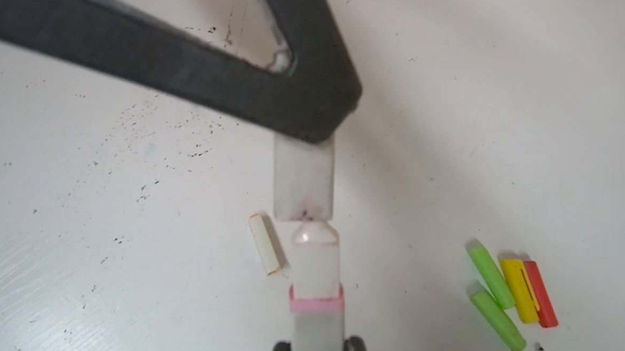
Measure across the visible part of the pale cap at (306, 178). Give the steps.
True size: about 1.3 cm
Edge pixels: (273, 178), (333, 178)
Size in pixels = 333 - 273 = 60 px
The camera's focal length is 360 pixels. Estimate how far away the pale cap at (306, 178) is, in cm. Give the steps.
Depth = focal length * true size / size in pixels = 360 * 1.3 / 60 = 7.8 cm
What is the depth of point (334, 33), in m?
0.068
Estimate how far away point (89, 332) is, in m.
0.212
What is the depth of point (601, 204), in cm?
29.5
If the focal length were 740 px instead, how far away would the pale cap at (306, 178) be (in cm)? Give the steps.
Depth = focal length * true size / size in pixels = 740 * 1.3 / 60 = 16.0 cm
